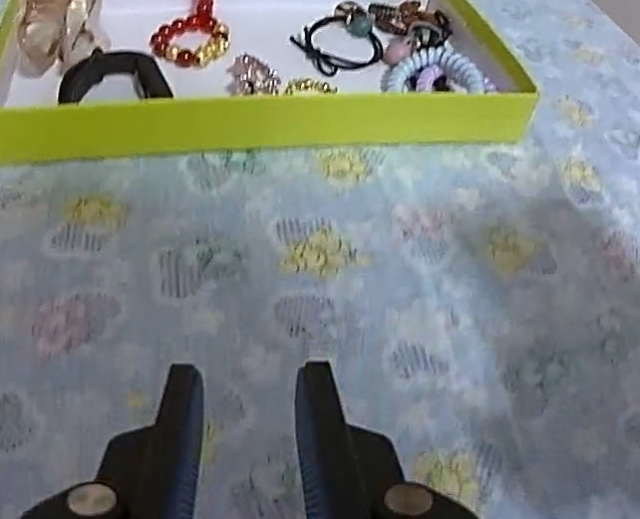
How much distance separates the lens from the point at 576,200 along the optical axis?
0.941ft

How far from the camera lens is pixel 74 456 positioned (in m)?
0.17

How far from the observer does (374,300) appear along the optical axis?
0.23 meters

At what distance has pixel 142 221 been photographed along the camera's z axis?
0.24 meters

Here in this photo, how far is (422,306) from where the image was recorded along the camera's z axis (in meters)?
0.23

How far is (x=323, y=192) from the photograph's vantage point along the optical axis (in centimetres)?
26.7

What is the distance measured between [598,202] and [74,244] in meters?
0.25

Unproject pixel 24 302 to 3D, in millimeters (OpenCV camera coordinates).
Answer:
(-108, 17, 207)

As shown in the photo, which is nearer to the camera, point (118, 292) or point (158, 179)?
point (118, 292)

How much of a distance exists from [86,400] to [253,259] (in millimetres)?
85

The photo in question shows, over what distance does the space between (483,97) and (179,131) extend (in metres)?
0.14

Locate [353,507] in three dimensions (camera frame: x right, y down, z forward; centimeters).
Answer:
(0.5, 3.5, 8.1)

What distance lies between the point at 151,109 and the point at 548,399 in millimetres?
196

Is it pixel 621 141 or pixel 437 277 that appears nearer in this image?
pixel 437 277

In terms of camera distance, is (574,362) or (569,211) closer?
(574,362)

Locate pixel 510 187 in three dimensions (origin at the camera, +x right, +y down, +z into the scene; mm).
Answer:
(93, -34, 287)

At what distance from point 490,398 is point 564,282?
71mm

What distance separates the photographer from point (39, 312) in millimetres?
206

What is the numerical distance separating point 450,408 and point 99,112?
0.18m

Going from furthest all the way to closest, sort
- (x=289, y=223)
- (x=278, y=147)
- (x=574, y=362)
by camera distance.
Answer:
(x=278, y=147) > (x=289, y=223) > (x=574, y=362)

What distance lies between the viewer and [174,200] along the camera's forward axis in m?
0.25

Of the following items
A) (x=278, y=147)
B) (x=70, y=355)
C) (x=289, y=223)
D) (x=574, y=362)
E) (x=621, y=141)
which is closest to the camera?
(x=70, y=355)

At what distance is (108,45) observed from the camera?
314mm
